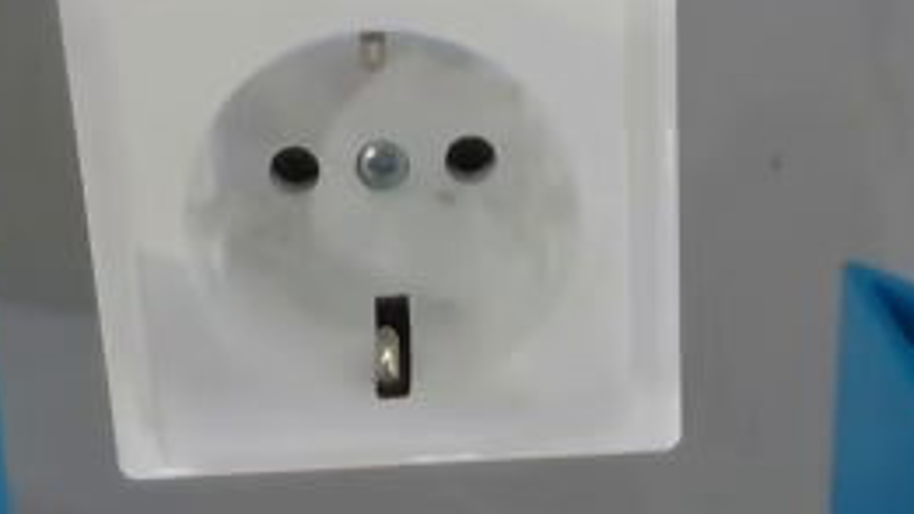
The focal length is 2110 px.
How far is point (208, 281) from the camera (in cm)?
22.1
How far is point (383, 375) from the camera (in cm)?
22.4
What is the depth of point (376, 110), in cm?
22.8
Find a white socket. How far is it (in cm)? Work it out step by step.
Position in the image: (372, 43)
Edge pixels: (83, 157), (674, 123)
Apparent span = sqrt((674 - 83)^2 + (157 - 123)^2) = 592 px
Actual span: about 6.0 cm
Distance = focal length * actual span / apparent span = 2110 * 6.0 / 592 = 21.4 cm
